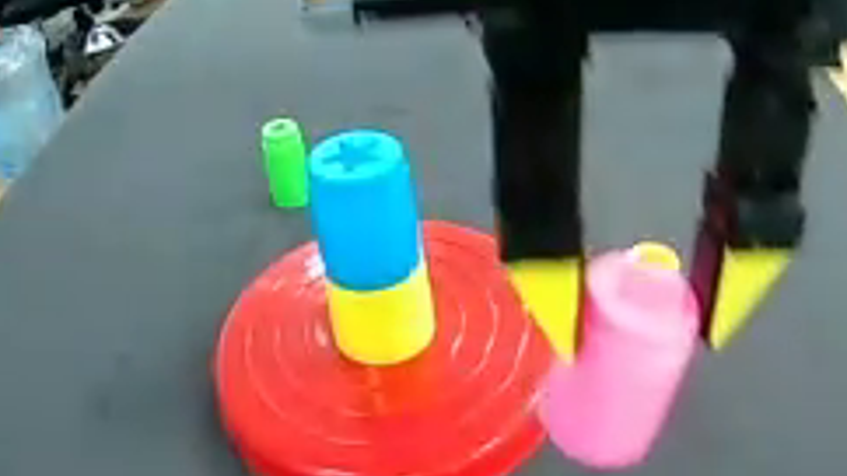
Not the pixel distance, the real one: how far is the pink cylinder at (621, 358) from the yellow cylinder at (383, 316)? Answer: roughly 14.1 cm
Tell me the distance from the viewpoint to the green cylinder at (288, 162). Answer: roughly 44.2 cm
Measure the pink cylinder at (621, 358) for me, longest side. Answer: roughly 7.1 cm
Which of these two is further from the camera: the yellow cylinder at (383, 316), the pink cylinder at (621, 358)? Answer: the yellow cylinder
